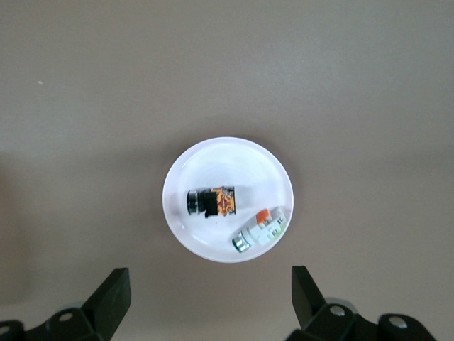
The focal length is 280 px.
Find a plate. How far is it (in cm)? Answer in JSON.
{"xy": [220, 161], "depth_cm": 38.9}
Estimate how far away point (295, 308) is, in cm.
14.1
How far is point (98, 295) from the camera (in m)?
0.118
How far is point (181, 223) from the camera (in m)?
0.409
